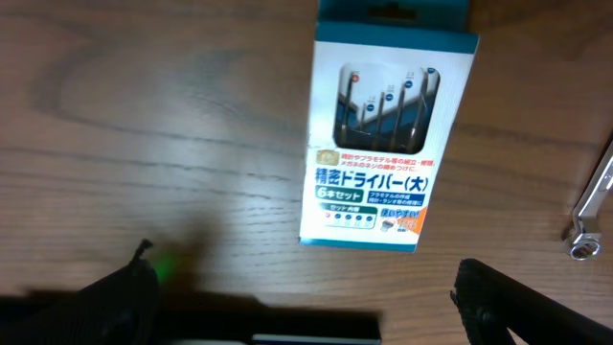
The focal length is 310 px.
Need to align with the screwdriver pack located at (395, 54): what's my horizontal and vertical correction? Answer: right by 4.2 cm / up by 6.1 cm
If I'm looking through this camera, how far away is the screwdriver pack? Answer: approx. 14.5 cm
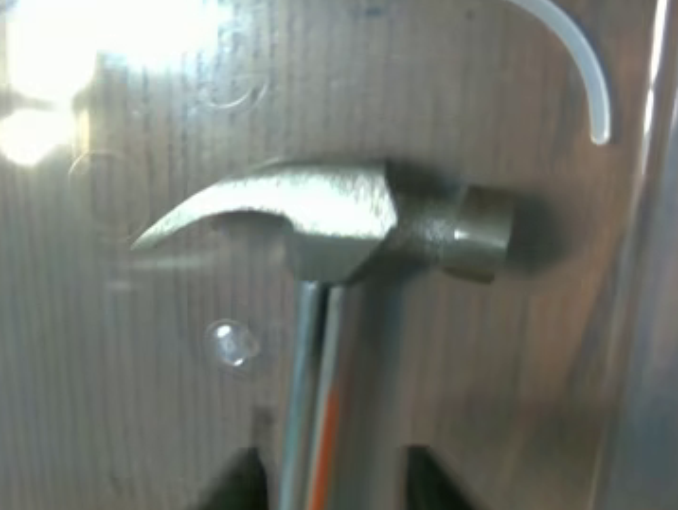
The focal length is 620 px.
Need to align with the hammer: what's my horizontal and vertical correction? Answer: right by 0.5 cm / up by 3.4 cm
If I'm looking through this camera, how far away is the hammer? Answer: approx. 11.0 cm
